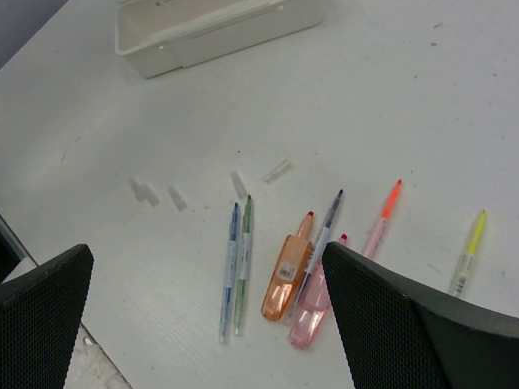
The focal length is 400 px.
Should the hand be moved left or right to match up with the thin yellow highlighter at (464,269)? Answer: right
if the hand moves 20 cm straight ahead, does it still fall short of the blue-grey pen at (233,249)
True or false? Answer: false
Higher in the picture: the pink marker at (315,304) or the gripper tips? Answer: the gripper tips
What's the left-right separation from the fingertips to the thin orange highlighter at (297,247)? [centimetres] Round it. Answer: right by 8
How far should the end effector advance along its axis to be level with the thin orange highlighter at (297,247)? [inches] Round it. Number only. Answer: 5
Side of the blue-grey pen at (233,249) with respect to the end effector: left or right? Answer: right
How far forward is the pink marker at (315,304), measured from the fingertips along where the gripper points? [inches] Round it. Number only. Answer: 3
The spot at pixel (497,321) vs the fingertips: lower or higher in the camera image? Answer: lower
